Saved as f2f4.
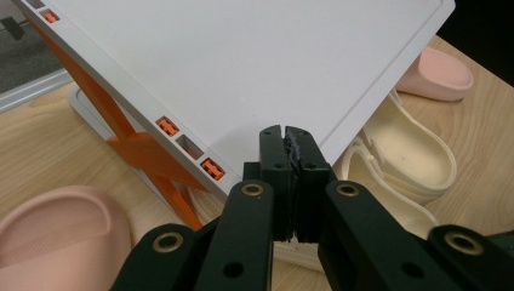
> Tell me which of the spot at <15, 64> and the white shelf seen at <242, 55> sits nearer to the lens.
white shelf seen at <242, 55>
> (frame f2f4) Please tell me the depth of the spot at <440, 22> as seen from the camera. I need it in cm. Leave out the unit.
19.2
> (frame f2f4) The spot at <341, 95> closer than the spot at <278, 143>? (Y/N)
N.
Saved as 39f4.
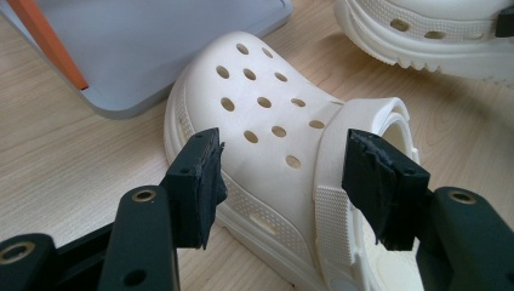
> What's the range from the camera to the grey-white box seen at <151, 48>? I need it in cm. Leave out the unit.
22.1
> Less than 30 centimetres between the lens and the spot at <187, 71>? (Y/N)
Y.
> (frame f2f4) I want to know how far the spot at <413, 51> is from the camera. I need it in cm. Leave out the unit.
17.1
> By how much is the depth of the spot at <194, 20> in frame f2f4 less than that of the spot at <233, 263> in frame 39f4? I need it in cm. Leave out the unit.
3.0
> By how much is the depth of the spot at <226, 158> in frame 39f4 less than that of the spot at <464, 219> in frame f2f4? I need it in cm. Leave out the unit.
16.2
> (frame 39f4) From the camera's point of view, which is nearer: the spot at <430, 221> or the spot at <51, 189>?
spot at <430, 221>
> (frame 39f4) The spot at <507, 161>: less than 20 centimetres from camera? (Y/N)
N.
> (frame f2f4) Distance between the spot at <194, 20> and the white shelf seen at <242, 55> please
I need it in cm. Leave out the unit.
3.4
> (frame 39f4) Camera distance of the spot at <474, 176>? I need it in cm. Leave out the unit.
28.8
